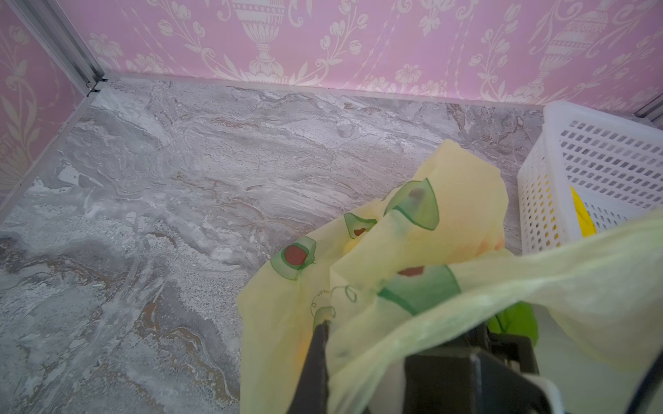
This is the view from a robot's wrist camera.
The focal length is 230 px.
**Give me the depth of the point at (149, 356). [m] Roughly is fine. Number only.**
0.22

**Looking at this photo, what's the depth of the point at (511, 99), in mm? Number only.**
514

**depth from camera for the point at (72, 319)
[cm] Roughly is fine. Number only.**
23

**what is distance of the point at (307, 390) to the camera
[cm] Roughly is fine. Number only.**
6

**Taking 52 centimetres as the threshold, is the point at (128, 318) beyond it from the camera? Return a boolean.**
False

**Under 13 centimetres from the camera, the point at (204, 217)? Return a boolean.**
False

